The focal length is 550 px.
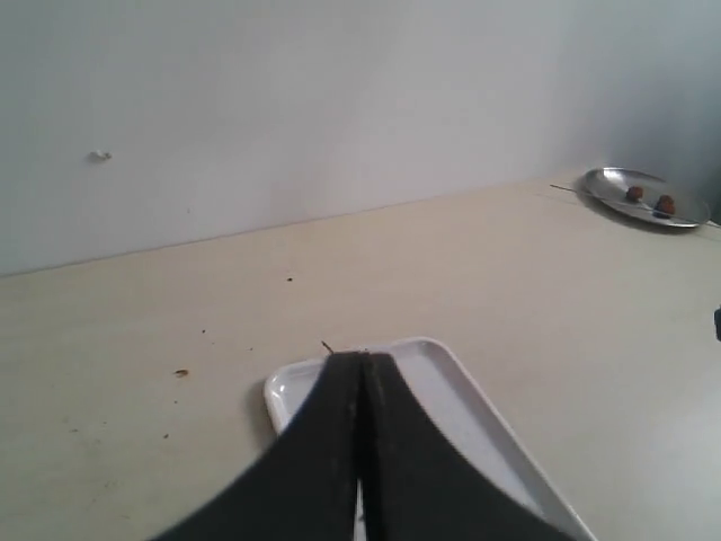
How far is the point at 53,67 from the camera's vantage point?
1.641ft

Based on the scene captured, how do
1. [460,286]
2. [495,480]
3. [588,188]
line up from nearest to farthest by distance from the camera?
[495,480]
[460,286]
[588,188]

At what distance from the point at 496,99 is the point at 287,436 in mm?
783

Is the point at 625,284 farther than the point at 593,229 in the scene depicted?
No

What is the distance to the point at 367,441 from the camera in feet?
0.31

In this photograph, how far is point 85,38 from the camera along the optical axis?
500 mm

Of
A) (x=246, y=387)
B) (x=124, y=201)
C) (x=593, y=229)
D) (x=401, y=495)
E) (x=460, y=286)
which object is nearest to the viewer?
(x=401, y=495)

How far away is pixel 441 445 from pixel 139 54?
54.2cm

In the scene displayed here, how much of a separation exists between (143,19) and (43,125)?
0.14 meters

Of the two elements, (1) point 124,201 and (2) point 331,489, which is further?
(1) point 124,201

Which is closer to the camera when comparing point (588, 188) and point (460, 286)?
point (460, 286)

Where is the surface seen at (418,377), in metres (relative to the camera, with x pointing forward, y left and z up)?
(0.538, -0.058, -0.128)

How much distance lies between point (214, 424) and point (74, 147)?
0.30 m

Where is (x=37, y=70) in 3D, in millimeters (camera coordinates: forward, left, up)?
(495, 284, 154)

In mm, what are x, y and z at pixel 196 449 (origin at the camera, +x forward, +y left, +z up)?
(444, 129, -162)

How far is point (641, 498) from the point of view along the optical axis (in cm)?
45.6

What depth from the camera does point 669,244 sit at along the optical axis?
82.3cm

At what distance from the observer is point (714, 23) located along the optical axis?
0.95 m

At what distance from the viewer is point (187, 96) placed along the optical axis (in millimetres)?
575

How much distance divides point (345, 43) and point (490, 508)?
0.62 metres

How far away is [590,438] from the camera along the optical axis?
50.1cm

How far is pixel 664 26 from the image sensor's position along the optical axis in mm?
893

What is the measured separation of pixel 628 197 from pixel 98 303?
814 millimetres
